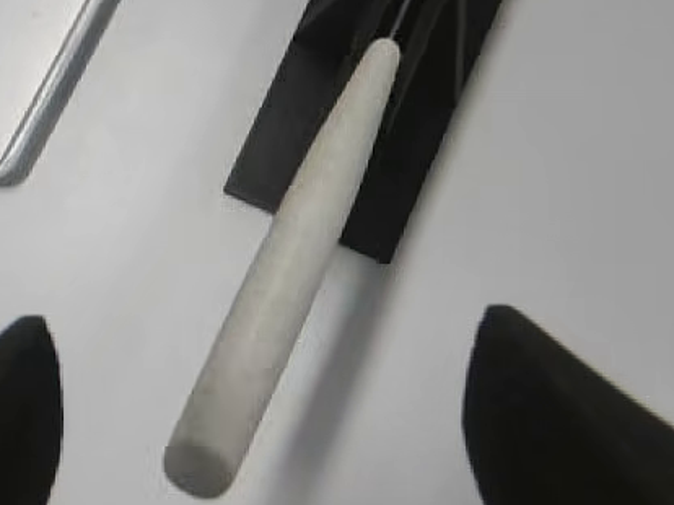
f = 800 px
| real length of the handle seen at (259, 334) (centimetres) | 12.8 |
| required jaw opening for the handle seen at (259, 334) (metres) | 0.018 |
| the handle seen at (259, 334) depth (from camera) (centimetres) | 19.6 |
